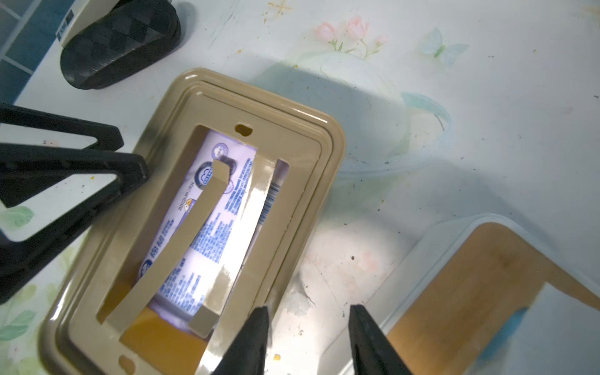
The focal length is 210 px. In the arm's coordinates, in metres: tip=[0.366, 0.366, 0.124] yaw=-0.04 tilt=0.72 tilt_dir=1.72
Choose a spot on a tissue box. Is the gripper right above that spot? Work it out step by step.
Tissue box: at (325, 136)
Spot straight below the gripper: (321, 280)
Error right in the picture ≈ 0.009 m
Error up in the picture ≈ 0.095 m
Picture right, in the arm's axes = (cos(yaw), sin(yaw)) = (cos(-0.04), sin(-0.04)) = (0.999, -0.040)
Picture up, in the arm's axes = (-sin(yaw), cos(yaw)) = (0.040, 0.999)
Move = error right · picture right + error up · picture up = 0.009 · (0.999, -0.040) + 0.095 · (0.040, 0.999) = (0.013, 0.095) m
Goal = tip + move = (0.366, 0.366) + (0.013, 0.095) = (0.379, 0.461) m
Distance to move = √(0.013² + 0.095²) = 0.096 m
Lined up (within 0.02 m)? 0.096 ≥ 0.02, so no
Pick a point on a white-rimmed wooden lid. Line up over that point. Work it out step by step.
White-rimmed wooden lid: at (487, 276)
Spot straight below the gripper: (321, 280)
Error right in the picture ≈ 0.106 m
Error up in the picture ≈ 0.012 m
Picture right, in the arm's axes = (cos(yaw), sin(yaw)) = (cos(-0.04), sin(-0.04)) = (0.999, -0.040)
Picture up, in the arm's axes = (-sin(yaw), cos(yaw)) = (0.040, 0.999)
Move = error right · picture right + error up · picture up = 0.106 · (0.999, -0.040) + 0.012 · (0.040, 0.999) = (0.106, 0.008) m
Goal = tip + move = (0.366, 0.366) + (0.106, 0.008) = (0.472, 0.374) m
Distance to move = √(0.106² + 0.008²) = 0.106 m
Lined up to begin with (within 0.02 m)? 0.106 ≥ 0.02, so no
